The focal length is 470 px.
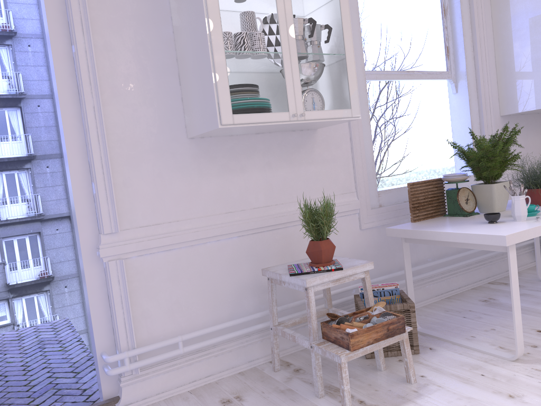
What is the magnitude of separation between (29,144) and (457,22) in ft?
14.1

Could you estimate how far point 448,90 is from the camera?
370cm

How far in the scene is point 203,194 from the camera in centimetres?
242

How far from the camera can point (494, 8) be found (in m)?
3.62

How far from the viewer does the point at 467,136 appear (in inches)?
142

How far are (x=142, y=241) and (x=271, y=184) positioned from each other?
31.0 inches

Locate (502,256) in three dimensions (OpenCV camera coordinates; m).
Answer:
(1.83, 0.42, 3.70)

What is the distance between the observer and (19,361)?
3.01 m

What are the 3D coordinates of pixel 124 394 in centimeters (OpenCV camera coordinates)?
(-69, 90, 220)

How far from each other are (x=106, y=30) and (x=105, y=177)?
682mm

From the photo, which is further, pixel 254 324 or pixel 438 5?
pixel 438 5

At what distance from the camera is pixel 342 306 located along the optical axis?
288cm

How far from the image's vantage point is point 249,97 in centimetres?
211

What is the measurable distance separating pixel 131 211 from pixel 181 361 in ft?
2.60

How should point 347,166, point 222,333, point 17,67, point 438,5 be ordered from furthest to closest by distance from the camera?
1. point 17,67
2. point 438,5
3. point 347,166
4. point 222,333

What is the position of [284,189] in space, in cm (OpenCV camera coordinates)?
(8, -8, 267)

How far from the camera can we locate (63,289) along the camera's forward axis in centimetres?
516

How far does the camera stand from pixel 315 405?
2019 mm

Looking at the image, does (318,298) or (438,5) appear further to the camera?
(438,5)

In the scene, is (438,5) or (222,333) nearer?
(222,333)

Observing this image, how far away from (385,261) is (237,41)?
173 centimetres

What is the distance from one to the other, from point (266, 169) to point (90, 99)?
97 centimetres

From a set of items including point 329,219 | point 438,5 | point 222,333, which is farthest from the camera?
point 438,5
